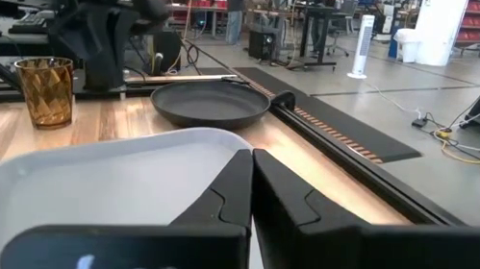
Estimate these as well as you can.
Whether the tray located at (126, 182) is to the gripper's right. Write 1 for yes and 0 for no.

0

